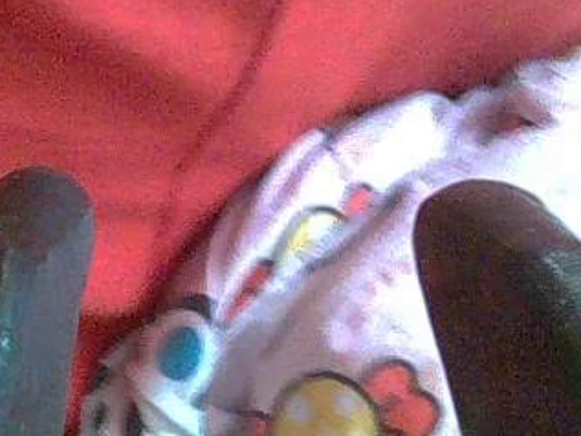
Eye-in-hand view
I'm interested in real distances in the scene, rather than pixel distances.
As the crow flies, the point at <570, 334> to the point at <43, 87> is 16.5 cm.
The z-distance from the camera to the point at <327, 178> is 45.2 cm.
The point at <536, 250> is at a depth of 8.0 cm.
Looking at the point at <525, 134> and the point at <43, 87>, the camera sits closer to the point at <43, 87>.
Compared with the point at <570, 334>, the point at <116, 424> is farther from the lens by 31.0 cm.
